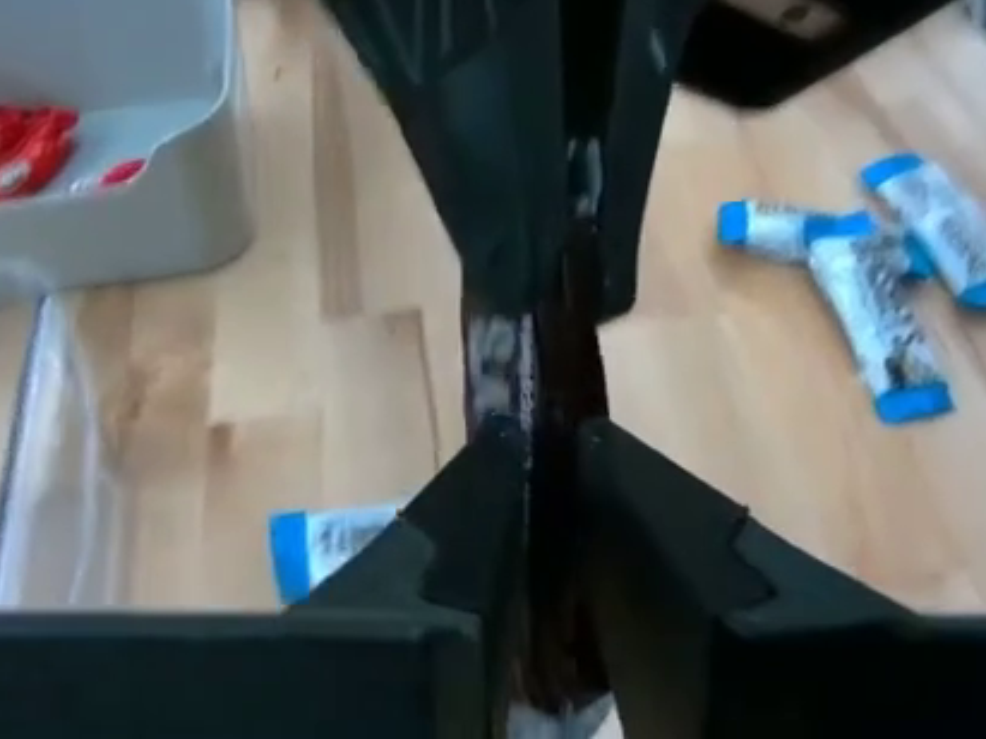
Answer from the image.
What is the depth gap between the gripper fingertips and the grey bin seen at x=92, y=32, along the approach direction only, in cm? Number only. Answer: 30.6
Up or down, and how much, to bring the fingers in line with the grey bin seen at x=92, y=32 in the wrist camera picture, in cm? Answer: 5.6 up
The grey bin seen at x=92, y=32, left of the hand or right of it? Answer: left
